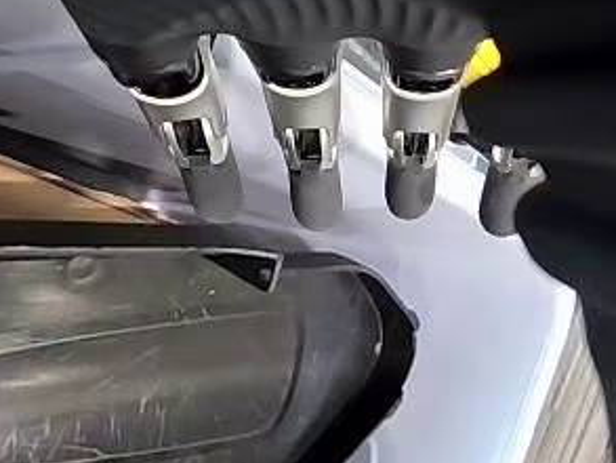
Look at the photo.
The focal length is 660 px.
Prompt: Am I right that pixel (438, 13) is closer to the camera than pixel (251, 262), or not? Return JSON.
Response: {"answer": true}

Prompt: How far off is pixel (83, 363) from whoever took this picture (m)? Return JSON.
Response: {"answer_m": 0.259}

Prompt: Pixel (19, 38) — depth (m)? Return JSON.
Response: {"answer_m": 0.283}

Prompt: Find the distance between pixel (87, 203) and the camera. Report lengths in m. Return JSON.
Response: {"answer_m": 0.265}

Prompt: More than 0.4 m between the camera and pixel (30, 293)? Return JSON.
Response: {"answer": false}

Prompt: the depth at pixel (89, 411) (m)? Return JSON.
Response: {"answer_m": 0.263}

